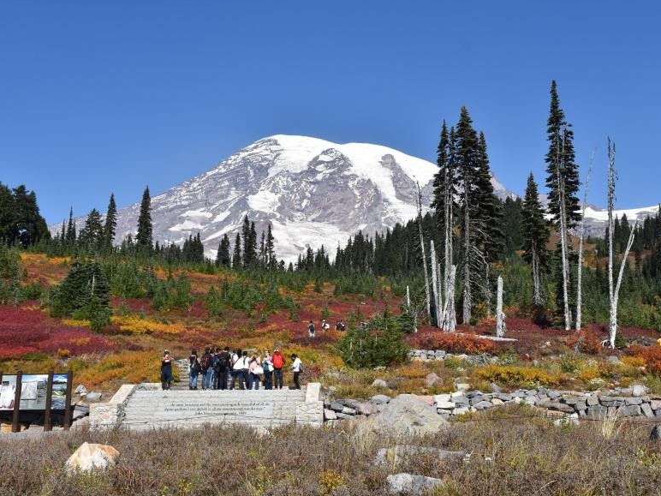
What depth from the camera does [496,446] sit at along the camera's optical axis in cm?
760

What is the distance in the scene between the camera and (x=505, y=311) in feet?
161

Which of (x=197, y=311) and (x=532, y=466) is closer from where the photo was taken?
(x=532, y=466)

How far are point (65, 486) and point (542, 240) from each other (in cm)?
5440

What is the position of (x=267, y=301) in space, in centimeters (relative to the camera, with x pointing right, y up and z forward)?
(-634, -545, 5445)

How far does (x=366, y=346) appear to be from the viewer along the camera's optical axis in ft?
82.2

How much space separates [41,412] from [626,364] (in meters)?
23.0

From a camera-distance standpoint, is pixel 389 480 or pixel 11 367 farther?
pixel 11 367

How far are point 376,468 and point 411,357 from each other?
20400 mm

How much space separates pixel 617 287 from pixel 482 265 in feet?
45.7

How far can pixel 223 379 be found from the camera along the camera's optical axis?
2162cm

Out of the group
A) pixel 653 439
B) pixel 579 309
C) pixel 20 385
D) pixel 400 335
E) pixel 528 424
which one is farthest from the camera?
pixel 579 309

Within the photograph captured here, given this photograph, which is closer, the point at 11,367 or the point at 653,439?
the point at 653,439

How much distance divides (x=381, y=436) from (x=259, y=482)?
3.40m

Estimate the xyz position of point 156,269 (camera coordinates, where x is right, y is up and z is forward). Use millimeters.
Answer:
(-24707, -3051, 76517)

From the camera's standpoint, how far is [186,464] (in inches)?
323

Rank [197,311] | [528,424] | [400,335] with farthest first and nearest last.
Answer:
[197,311] → [400,335] → [528,424]

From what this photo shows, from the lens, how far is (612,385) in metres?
19.8

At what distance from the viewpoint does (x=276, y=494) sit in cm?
648

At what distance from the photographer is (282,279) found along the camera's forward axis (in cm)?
7879

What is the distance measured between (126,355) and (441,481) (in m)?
23.2

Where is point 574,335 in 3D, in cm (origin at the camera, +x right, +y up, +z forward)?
(1476, -530, 3280)

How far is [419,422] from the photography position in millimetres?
11548
